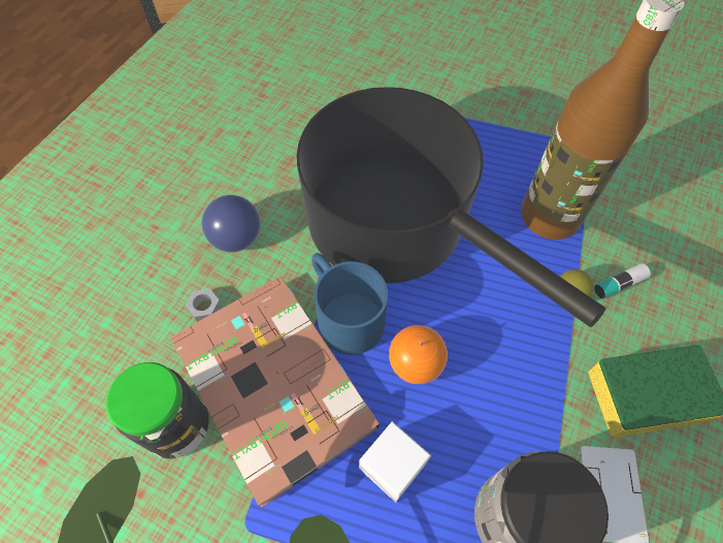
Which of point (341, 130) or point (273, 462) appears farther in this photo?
point (341, 130)

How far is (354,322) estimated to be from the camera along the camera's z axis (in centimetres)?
63.0

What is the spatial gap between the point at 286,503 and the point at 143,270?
1.023 feet

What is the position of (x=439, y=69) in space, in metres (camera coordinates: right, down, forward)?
(0.116, -0.299, 0.827)

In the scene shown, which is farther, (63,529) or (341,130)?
(341,130)

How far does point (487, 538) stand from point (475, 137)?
0.398 meters

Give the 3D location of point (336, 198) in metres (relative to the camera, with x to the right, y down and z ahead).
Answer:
(-0.031, -0.092, 0.709)

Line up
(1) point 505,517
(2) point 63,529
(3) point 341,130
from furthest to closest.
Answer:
(3) point 341,130 > (1) point 505,517 > (2) point 63,529

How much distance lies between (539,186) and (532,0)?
442mm

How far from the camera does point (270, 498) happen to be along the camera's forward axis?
54.3 centimetres

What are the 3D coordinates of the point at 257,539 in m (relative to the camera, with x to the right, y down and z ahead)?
(-0.097, 0.249, 0.532)

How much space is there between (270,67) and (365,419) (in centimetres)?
53.7

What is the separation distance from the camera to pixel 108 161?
74.1cm

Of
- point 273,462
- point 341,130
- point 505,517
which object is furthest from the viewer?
point 341,130

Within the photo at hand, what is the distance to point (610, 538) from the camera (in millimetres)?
532

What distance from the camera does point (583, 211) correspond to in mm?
637

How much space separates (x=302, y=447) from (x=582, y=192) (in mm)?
392

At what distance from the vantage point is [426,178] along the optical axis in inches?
28.56

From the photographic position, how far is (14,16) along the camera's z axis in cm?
228.0

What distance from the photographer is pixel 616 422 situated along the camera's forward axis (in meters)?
0.560

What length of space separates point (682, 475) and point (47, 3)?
272.3cm

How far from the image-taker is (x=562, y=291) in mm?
500
